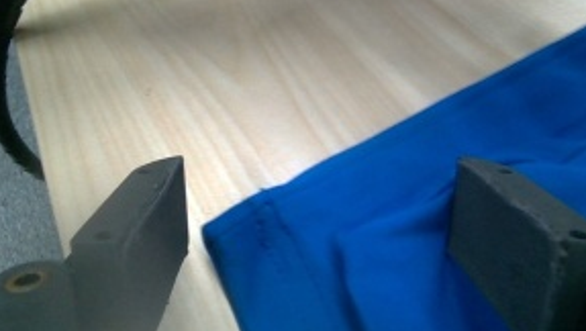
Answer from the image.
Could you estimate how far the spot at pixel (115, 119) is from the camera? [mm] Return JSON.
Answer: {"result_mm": 153}
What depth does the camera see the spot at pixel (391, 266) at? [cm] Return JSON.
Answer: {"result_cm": 11.3}
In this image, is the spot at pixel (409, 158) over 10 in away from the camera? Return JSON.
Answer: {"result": false}
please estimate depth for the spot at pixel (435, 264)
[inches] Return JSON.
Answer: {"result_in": 3.9}
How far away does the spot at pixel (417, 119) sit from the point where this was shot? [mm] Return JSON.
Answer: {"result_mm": 136}
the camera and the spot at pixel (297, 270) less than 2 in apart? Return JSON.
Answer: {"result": false}
